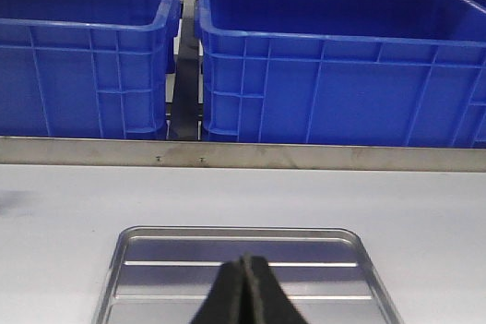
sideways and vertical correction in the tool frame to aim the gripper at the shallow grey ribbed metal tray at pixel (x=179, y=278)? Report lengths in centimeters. left by 5.4, then down by 15.8
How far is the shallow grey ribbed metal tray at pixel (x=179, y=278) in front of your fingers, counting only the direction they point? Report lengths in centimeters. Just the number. 24.1
